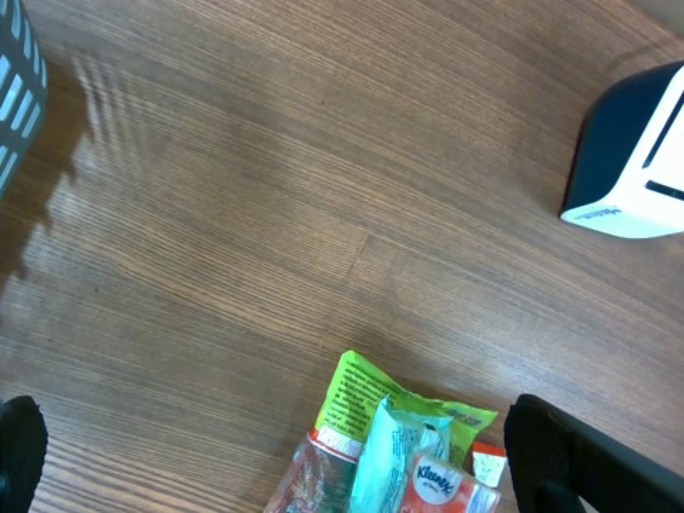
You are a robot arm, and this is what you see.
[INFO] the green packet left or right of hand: right
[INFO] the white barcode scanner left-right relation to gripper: right
